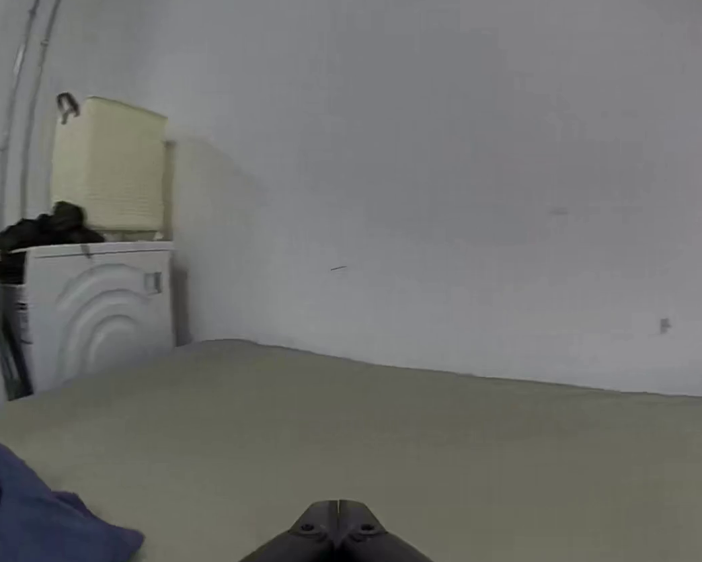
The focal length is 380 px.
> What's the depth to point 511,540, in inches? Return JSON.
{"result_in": 13}
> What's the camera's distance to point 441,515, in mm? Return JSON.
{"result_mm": 372}
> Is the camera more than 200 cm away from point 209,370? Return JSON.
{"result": false}
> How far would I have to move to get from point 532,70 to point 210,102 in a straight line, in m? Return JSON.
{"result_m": 1.11}
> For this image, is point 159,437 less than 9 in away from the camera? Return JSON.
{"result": false}
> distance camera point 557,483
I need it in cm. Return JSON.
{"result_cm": 43}
